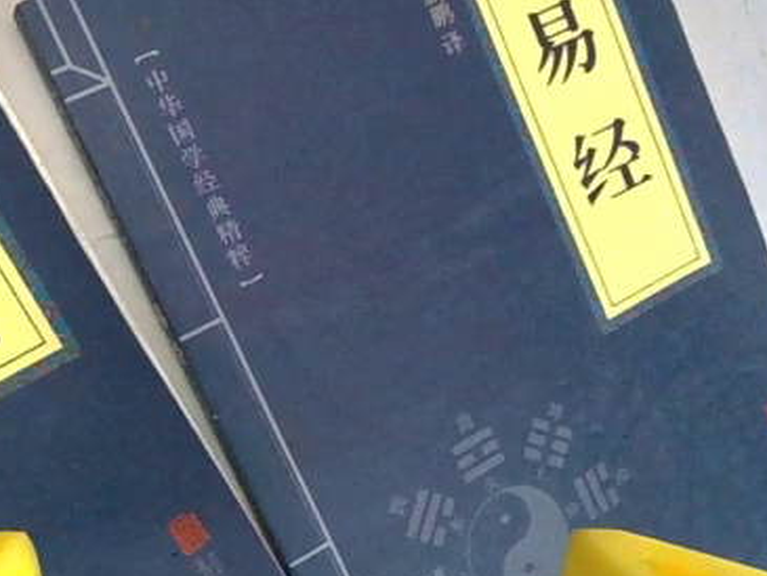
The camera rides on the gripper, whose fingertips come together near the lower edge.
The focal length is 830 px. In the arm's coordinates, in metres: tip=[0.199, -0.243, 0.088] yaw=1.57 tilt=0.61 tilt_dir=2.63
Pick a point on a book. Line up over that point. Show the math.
Book: at (396, 125)
Spot straight below the gripper: (194, 483)
Error right in the picture: about 0.044 m
Error up in the picture: about 0.070 m
Picture right, in the arm's axes = (cos(yaw), sin(yaw)) = (cos(1.57), sin(1.57)) = (0.001, 1.000)
Picture up, in the arm's axes = (-sin(yaw), cos(yaw)) = (-1.000, 0.001)
Move = error right * picture right + error up * picture up = 0.044 * (0.001, 1.000) + 0.070 * (-1.000, 0.001) = (-0.070, 0.044) m
Target = tip + move = (0.199, -0.243) + (-0.070, 0.044) = (0.129, -0.199) m
Distance to move = sqrt((-0.070)^2 + 0.044^2) = 0.083 m
Lined up before moving (within 0.02 m)? 0.083 >= 0.02, so no
